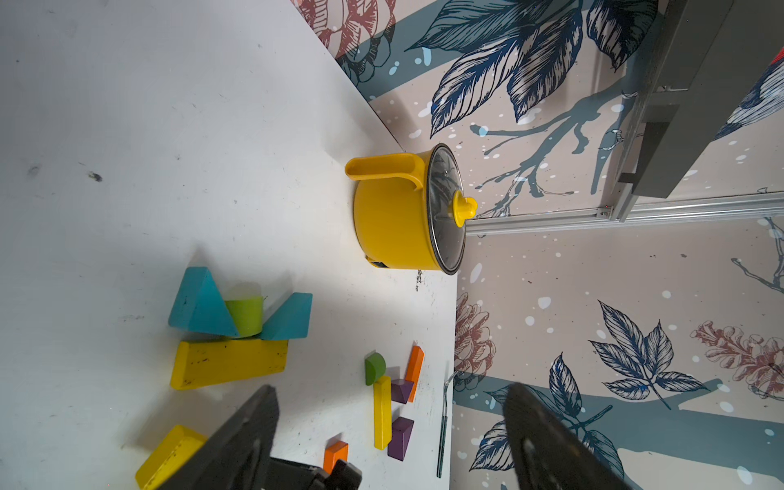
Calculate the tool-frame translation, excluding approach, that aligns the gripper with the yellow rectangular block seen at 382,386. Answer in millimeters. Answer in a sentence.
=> Move the gripper 12 mm to the left and 288 mm down.
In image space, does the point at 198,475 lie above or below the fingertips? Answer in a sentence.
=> The point at 198,475 appears below the fingertips in the picture.
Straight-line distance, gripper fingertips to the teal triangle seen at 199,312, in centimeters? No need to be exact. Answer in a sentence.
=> The teal triangle seen at 199,312 lies roughly 16 cm from the fingertips.
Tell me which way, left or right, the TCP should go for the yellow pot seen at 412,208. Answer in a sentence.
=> Relative to the end effector, the yellow pot seen at 412,208 falls on the right.
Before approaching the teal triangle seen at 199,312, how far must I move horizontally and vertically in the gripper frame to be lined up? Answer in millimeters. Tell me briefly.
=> Move 132 mm to the left and 40 mm down.
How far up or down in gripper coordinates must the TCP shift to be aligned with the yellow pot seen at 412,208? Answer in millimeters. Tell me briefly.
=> It's 32 mm down in the gripper's frame.
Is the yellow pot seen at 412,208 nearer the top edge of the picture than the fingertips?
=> Yes.
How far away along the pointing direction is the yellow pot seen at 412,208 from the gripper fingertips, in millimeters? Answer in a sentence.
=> Depth-wise, along the approach, the yellow pot seen at 412,208 lies in front of the fingers by 254 mm.
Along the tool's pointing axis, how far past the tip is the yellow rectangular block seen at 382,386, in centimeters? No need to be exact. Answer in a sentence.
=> Along where the gripper points, the separation between its tips and the yellow rectangular block seen at 382,386 is 22 cm.
